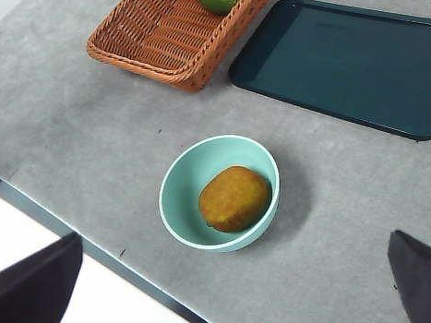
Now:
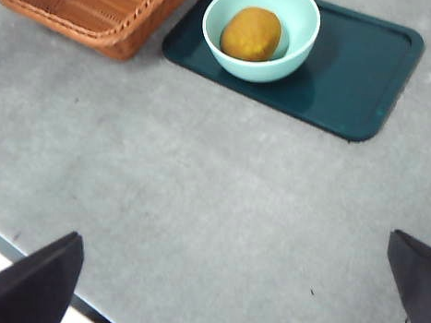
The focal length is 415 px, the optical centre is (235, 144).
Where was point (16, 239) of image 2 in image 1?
[121, 256]
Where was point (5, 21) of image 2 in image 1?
[94, 70]
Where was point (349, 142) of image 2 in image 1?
[417, 141]
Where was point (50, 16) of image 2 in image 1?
[131, 61]
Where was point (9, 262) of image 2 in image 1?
[118, 276]
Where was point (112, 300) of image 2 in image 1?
[208, 303]
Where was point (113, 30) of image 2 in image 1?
[186, 66]
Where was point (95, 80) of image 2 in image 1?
[174, 112]
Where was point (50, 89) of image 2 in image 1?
[136, 123]
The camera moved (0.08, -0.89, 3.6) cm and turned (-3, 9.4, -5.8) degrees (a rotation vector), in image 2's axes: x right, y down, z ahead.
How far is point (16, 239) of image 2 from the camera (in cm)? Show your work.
Match in image 1: (121, 256)
Lens distortion: small
Without the rotation = (121, 256) rotated by (3, -9.4, 5.8) degrees = (35, 223)
Shift in x = 35 - 16 = 19 px
Pixels from centre = 35 - 235 = -200 px
Depth = (focal length * move right - pixels from centre * move ahead) / shift = (415 * 0.08 - (-200) * 3.6) / 19 = (33.2 - (-720)) / 19 = 753.2 / 19 = 39.6 cm
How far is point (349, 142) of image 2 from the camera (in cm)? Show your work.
Match in image 1: (417, 141)
Lens distortion: small
Without the rotation = (417, 141) rotated by (3, -9.4, 5.8) degrees = (341, 134)
Shift in x = 341 - 349 = -8 px, too small to triangulate
Depth ≈ 41.0 cm
